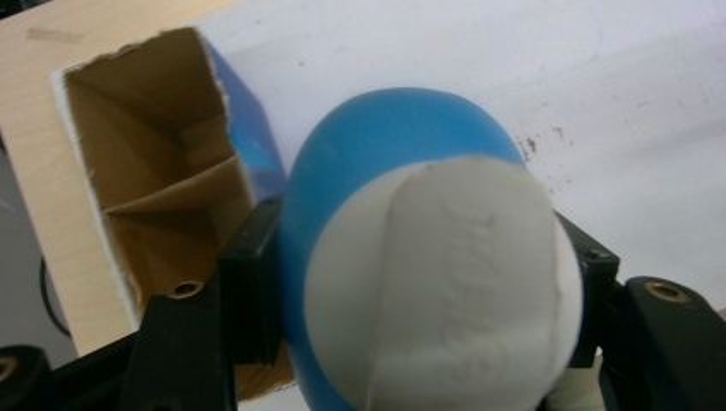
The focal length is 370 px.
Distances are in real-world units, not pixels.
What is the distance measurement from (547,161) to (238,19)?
375 millimetres

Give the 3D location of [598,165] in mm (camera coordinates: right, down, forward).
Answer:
(258, -43, 401)

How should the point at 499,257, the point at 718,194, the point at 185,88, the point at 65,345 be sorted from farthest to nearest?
1. the point at 65,345
2. the point at 718,194
3. the point at 185,88
4. the point at 499,257

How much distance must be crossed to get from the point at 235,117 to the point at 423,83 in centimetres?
22.3

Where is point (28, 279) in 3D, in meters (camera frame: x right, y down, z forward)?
(-1.040, 0.235, 1.148)

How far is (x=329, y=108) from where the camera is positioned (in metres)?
0.407

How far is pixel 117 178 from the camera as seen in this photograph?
0.270m

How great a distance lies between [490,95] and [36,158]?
0.525m

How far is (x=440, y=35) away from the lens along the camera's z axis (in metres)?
0.408

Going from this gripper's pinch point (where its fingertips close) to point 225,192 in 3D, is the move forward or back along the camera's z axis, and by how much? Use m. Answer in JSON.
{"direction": "forward", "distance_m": 0.216}

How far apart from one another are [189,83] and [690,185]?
0.518m

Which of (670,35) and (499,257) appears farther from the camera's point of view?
(670,35)

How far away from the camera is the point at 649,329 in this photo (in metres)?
0.063

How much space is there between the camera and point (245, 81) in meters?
0.408

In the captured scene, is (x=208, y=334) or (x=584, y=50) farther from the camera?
(x=584, y=50)

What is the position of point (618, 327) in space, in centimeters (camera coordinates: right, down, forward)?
(5.2, 2.5, 7.4)

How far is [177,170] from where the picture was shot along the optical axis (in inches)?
14.53

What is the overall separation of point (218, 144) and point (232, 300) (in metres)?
0.362

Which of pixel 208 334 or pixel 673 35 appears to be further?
pixel 673 35

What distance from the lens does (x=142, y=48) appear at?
0.250 m

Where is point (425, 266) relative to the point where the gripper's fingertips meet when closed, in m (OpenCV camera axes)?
(0.000, 0.003, -0.053)

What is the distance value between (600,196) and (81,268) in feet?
1.935

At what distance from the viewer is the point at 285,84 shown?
40.8 centimetres

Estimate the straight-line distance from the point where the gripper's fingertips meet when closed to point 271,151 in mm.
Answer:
277

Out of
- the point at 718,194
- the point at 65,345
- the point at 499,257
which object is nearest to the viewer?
the point at 499,257

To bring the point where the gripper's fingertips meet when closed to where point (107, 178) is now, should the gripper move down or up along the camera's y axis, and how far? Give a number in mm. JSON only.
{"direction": "up", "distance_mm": 25}

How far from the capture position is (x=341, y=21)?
0.410 m
